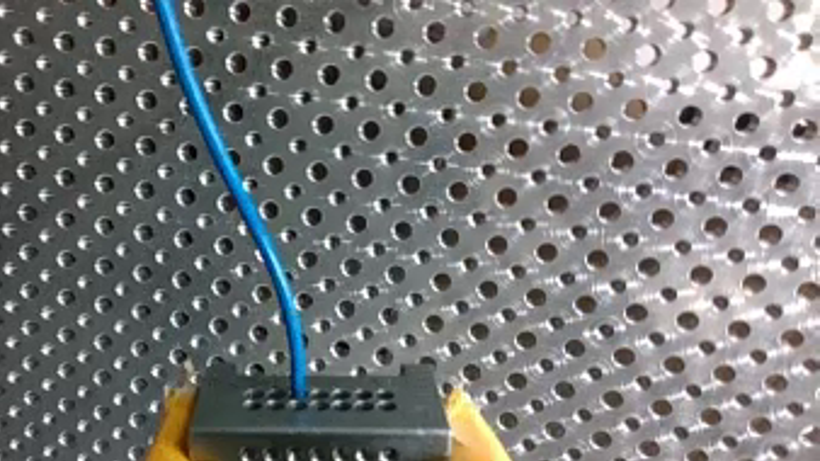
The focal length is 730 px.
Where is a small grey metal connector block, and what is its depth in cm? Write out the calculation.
Location: (350, 440)
Opposite edges: (192, 427), (450, 430)
Span in the image = sqrt((450 - 192)^2 + (430 - 427)^2) = 258 px
Real span: about 4.1 cm
Depth = focal length * real span / span in the image = 730 * 4.1 / 258 = 11.6 cm
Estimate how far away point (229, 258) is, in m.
0.338
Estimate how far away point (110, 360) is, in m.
0.370
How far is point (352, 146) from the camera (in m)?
0.310
